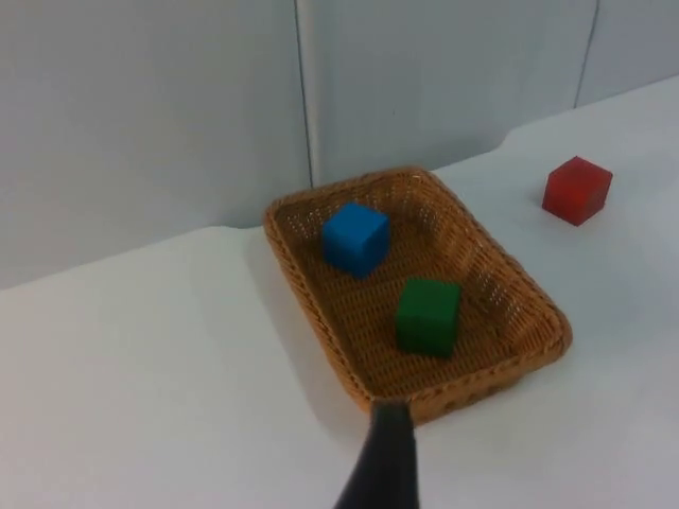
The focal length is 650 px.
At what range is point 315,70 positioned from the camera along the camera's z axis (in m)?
0.69

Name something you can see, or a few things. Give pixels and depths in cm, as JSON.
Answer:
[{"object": "blue cube", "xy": [353, 240], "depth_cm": 63.1}, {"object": "basket", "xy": [479, 383], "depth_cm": 49.8}]

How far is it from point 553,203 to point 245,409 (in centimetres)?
41.2

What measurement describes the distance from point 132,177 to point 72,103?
0.320ft

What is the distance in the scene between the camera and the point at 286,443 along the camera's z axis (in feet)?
1.77

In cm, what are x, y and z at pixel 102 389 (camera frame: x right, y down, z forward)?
(-21.5, 11.0, 58.4)

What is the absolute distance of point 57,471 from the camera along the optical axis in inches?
20.73

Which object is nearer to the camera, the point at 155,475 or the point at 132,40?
the point at 155,475

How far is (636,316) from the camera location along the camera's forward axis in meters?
0.63

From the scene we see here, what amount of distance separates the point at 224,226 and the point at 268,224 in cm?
12.0

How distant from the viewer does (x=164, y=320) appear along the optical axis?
0.64 metres

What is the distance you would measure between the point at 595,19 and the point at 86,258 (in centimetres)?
67.5

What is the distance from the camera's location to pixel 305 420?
1.817 ft

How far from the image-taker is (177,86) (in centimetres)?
62.9

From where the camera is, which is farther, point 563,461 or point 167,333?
point 167,333

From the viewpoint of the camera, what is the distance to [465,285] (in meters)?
0.64

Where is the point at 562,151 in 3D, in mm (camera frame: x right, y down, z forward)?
(280, -147, 837)

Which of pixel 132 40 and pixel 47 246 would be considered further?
pixel 47 246
